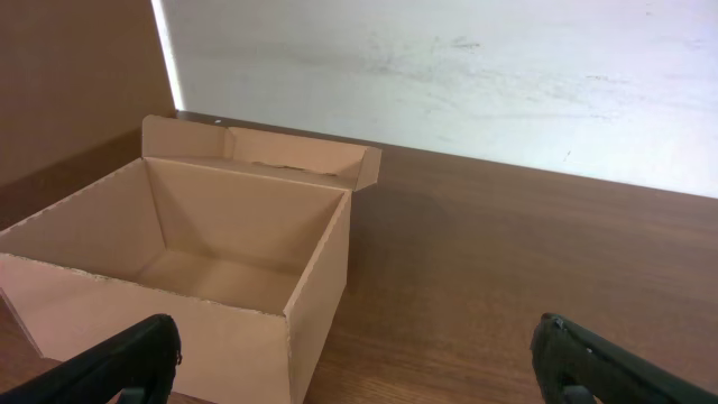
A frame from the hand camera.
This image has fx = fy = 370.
> Is the box seen at 200,239 further left than the gripper is? (yes/no)
Yes.
> What distance is the box seen at 200,239 from the camera at?
35.3 cm.
